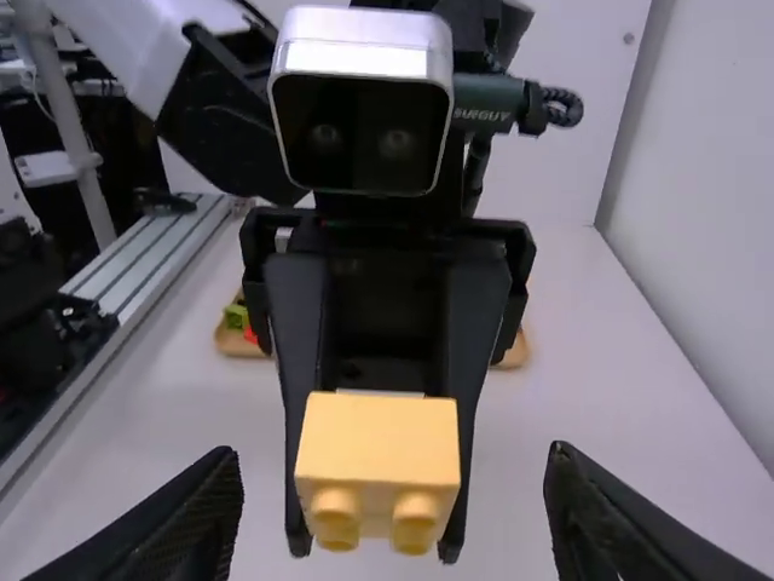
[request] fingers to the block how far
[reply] 0.005 metres
